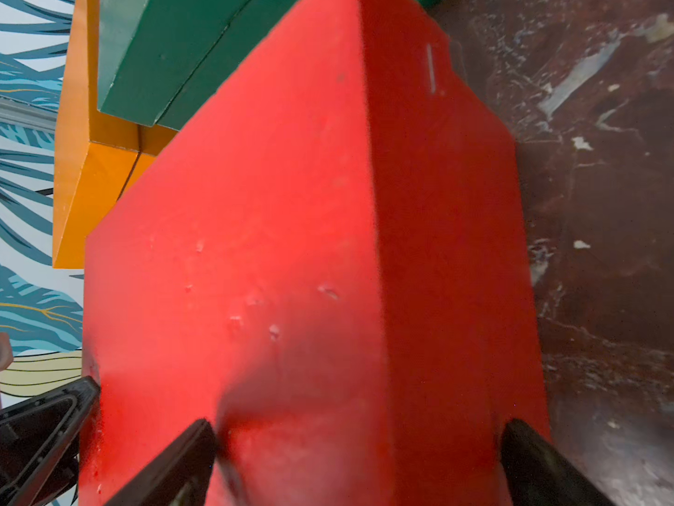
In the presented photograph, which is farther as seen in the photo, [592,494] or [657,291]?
[657,291]

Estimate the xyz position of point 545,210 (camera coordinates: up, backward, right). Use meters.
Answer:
(0.018, -0.137, 0.096)

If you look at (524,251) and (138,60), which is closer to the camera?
(524,251)

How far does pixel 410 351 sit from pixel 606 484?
0.124 meters

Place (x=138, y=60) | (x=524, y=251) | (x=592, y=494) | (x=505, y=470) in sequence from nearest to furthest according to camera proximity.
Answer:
1. (x=592, y=494)
2. (x=505, y=470)
3. (x=524, y=251)
4. (x=138, y=60)

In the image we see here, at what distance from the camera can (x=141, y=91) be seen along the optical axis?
0.252 metres

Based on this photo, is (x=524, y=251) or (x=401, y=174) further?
(x=524, y=251)

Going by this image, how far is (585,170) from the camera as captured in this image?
12.7cm

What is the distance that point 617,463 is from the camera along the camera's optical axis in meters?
0.115

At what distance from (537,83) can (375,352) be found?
14.9 centimetres

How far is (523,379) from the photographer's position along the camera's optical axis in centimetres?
11.2

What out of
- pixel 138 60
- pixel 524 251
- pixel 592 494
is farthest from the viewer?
pixel 138 60

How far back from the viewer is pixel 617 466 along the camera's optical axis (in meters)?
0.115

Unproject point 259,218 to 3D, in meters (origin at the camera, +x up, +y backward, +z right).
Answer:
(0.010, -0.095, -0.023)

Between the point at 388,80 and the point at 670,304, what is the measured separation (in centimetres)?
12.8

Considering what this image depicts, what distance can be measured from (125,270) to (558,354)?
0.777ft

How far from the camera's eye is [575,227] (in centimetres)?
12.8

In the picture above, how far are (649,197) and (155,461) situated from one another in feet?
0.591

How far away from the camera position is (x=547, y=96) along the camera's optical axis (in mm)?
139

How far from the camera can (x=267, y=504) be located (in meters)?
0.086

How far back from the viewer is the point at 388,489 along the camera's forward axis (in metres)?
0.060

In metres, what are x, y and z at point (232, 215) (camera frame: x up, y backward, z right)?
(0.012, -0.106, -0.034)
